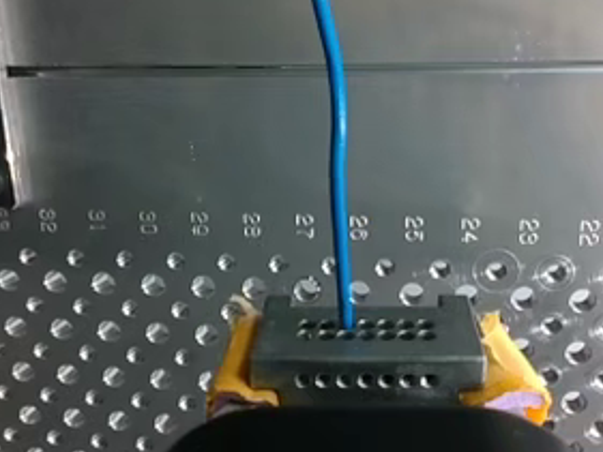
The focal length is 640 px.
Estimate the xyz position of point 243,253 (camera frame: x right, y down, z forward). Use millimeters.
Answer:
(-22, 11, 244)

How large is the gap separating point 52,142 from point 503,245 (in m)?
0.17

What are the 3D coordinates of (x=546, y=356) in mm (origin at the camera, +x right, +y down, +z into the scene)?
(89, 48, 229)

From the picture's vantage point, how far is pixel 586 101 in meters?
0.21

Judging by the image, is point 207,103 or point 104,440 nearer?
point 207,103

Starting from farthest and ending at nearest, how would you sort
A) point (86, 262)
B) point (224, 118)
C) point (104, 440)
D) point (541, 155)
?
point (104, 440) > point (86, 262) > point (224, 118) > point (541, 155)

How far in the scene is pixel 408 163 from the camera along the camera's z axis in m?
0.22

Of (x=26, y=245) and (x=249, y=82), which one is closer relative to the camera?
(x=249, y=82)

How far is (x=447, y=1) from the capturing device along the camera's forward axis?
208 millimetres

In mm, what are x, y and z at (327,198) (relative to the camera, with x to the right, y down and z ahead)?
(9, -10, 232)

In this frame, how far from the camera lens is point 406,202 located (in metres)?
0.23

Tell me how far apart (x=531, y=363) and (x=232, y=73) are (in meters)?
0.15

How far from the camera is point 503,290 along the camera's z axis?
22.7 cm

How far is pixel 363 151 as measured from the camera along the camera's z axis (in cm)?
22.6

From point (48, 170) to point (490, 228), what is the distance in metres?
0.17

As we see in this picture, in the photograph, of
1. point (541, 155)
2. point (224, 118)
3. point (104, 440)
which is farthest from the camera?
point (104, 440)

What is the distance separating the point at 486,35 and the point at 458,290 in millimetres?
88

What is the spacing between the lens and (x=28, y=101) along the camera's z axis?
24.8 cm

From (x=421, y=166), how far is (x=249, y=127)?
0.06 m

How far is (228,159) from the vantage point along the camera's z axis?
0.24 metres

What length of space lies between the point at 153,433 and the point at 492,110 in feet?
0.61

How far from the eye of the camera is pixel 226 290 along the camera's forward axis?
0.25 m

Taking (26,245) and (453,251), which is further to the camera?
(26,245)
